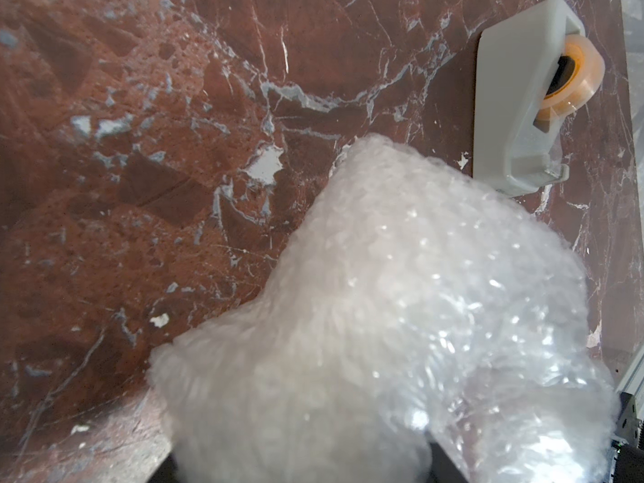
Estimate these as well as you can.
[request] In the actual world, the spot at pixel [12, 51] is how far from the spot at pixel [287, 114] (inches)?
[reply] The real-world distance between the spot at pixel [12, 51] and the spot at pixel [287, 114] is approximately 4.0 inches.
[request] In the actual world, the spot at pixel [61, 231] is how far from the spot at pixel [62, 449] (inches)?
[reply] The real-world distance between the spot at pixel [61, 231] and the spot at pixel [62, 449] is approximately 2.8 inches.
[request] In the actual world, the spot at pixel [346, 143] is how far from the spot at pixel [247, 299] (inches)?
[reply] The real-world distance between the spot at pixel [346, 143] and the spot at pixel [247, 299] is approximately 3.8 inches.
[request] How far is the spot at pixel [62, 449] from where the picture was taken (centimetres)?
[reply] In this image, the depth of the spot at pixel [62, 449] is roughly 10.2 centimetres.
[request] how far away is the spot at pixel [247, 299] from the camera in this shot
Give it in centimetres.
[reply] From where the picture was taken, the spot at pixel [247, 299] is about 13.9 centimetres away.
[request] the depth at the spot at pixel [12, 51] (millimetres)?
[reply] Measured from the camera, the spot at pixel [12, 51] is 95 millimetres away.
